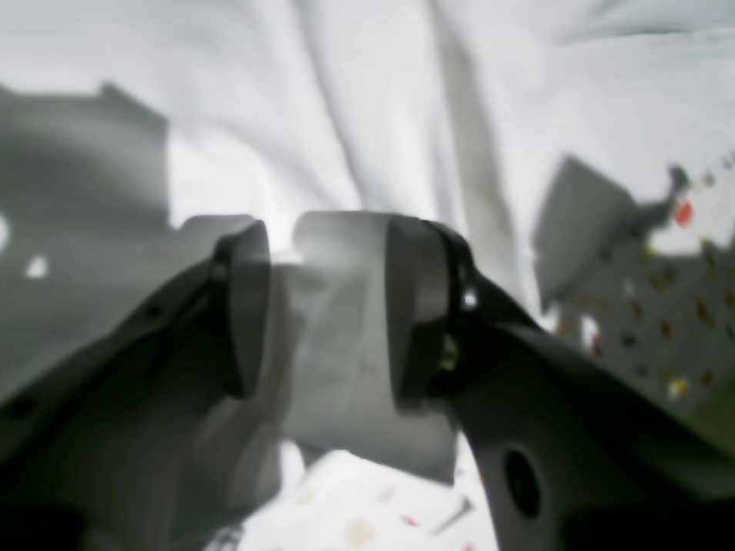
### What's the distance from my viewpoint to pixel 435,242? Answer in centimeters. Number only.
9.0

### Report the depth value at pixel 194,170. Answer in centimeters. Number only.
13.8

### Tell me the distance between the camera and pixel 330,220. Answer in centimeters. Number only.
15.3

### At what distance from the camera does pixel 73,259 appear? Answer in centimeters. Number only.
12.6

### Find the distance between pixel 331,287 and the camera. Answer in centimeters. Number only.
15.1

### How far are pixel 453,27 and pixel 174,216 from each other? Answer in centimeters. Number only.
13.4

### I want the one farther from the camera, pixel 453,27 or pixel 174,216.
pixel 453,27

